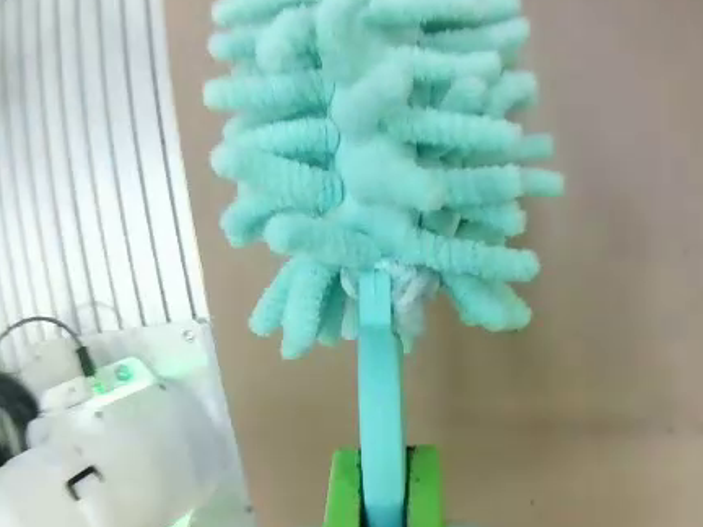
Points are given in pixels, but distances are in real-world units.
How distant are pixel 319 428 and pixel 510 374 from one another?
118 mm

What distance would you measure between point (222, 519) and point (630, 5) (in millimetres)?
535

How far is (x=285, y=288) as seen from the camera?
0.404 feet

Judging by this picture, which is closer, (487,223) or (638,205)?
(487,223)

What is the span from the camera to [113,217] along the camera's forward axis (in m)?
0.53

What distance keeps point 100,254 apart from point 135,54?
0.20 meters

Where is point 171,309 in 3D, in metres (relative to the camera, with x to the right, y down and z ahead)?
(-0.164, 0.040, 0.520)

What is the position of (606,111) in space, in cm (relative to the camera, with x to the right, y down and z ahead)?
(12.7, -8.0, 27.3)

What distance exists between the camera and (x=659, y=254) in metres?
0.27

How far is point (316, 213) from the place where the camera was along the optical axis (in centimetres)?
11.5

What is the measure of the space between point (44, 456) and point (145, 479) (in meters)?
0.09

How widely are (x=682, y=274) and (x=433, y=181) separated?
0.740 feet

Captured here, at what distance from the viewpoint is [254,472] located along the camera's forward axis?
0.36 metres

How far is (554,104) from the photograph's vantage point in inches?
11.07

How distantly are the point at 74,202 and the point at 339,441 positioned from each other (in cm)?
38.5

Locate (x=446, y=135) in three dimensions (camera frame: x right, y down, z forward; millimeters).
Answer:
(18, -24, 107)

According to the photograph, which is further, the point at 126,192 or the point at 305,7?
the point at 126,192

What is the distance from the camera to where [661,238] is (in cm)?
27.1

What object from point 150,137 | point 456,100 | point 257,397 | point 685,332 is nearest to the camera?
point 456,100

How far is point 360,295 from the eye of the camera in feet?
0.37

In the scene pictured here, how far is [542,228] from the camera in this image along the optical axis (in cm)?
29.0

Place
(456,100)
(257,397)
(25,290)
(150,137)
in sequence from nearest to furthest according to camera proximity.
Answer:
(456,100), (257,397), (150,137), (25,290)

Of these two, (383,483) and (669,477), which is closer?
(383,483)
